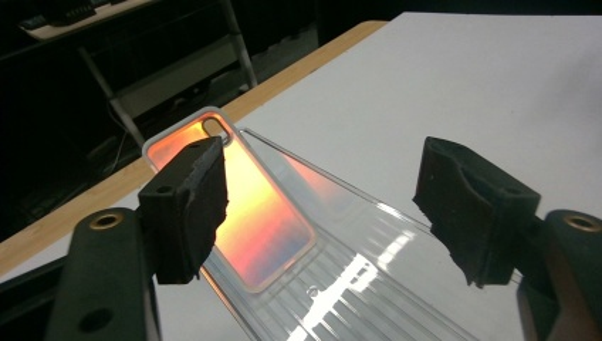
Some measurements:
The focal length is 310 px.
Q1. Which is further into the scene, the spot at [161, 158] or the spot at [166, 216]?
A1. spot at [161, 158]

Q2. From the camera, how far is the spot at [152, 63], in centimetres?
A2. 181.0

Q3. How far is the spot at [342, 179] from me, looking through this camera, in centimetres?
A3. 30.7

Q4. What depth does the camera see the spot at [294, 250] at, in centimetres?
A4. 25.4

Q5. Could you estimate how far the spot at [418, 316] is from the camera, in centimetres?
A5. 19.8

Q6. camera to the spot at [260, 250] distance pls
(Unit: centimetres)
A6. 25.3

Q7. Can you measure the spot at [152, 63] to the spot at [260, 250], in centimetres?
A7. 190.4

